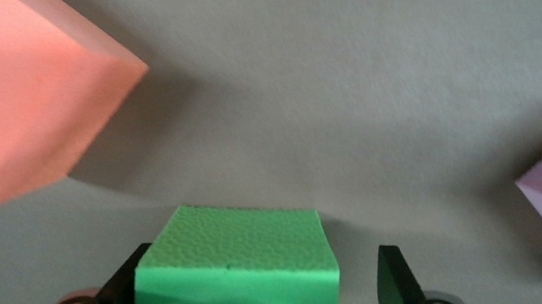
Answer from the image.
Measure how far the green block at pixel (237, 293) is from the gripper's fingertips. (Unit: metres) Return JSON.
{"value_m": 0.050}
